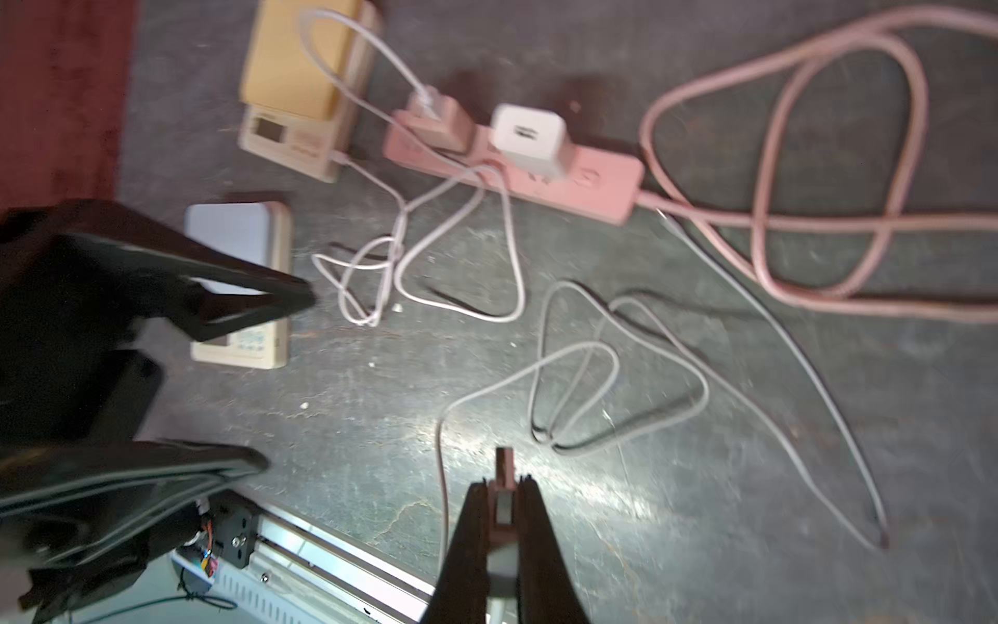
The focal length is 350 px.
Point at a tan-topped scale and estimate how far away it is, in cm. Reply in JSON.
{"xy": [297, 64], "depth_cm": 36.3}
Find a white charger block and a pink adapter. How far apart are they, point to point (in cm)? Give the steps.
White charger block: pixel (532, 138), depth ≈ 22.8 cm
Pink adapter: pixel (440, 126), depth ≈ 26.6 cm
Difference across the image ≈ 7.0 cm
Depth difference = 26.6 - 22.8 = 3.8 cm
Total distance = √(difference across the image² + depth difference²) = √(7.0² + 3.8²) = 8.0 cm
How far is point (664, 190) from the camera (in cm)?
28.0
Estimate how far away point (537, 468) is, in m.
0.31
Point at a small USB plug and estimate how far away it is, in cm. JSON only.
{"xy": [504, 464], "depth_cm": 9.6}
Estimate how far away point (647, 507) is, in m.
0.28
